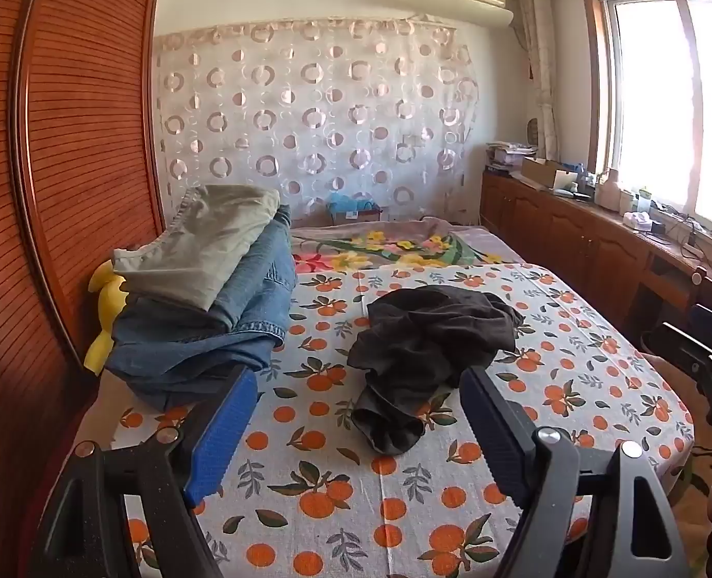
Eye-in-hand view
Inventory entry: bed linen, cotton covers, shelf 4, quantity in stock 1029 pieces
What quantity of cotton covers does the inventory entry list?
1029 pieces
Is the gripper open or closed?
The gripper is open.
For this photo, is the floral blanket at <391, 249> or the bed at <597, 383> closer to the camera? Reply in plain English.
Measured from the camera, the closer of the floral blanket at <391, 249> and the bed at <597, 383> is the bed.
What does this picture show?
Two gripper fingers reach over a bed with an orange-print cover, where a dark crumpled garment lies beside a stack of folded clothes.
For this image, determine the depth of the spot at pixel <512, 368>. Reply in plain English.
The distance from the camera to the spot at pixel <512, 368> comes out to 31.5 cm.
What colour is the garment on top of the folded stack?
It is beige.
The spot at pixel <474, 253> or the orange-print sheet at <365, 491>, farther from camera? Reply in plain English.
Given the spot at pixel <474, 253> and the orange-print sheet at <365, 491>, the farther one from the lens is the spot at pixel <474, 253>.
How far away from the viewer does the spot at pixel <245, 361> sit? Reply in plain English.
Along the camera's viewing axis, the spot at pixel <245, 361> is 24.9 cm out.
